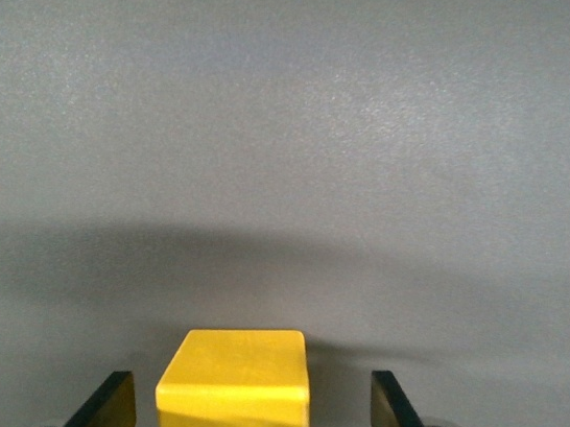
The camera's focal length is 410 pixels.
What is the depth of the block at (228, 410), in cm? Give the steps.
Actual size: about 4.6 cm
Edges: (158, 410), (308, 410)
Size in the image = 308 - 158 = 150 px
Distance from the camera = focal length * actual size / size in the image = 410 * 4.6 / 150 = 12.6 cm
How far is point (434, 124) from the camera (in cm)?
16.1
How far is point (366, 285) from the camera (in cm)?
17.1
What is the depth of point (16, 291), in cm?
17.1
